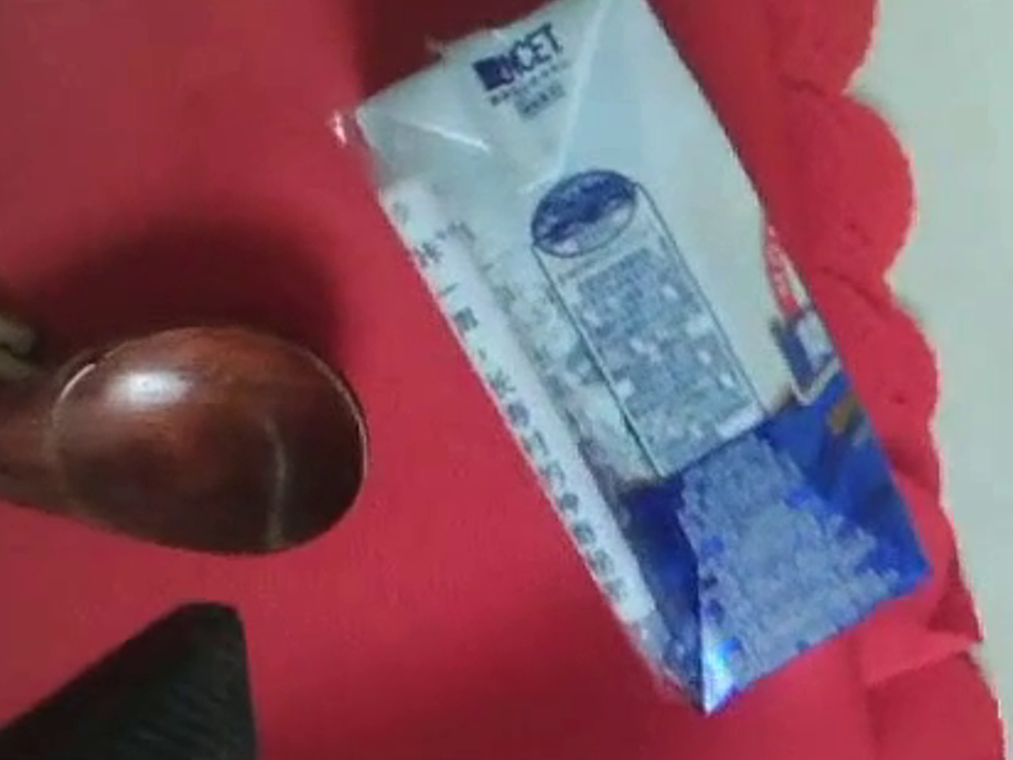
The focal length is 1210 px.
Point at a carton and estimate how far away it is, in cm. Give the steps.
Location: (640, 333)
Opposite edges: (475, 34), (826, 643)
Size in pixels = √((826 - 475)² + (643 - 34)²) = 703 px
True size ≈ 10.2 cm
Depth = focal length × true size / size in pixels = 1210 × 10.2 / 703 = 17.6 cm
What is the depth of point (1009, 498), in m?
0.241
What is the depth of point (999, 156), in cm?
23.0
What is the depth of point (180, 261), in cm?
20.2
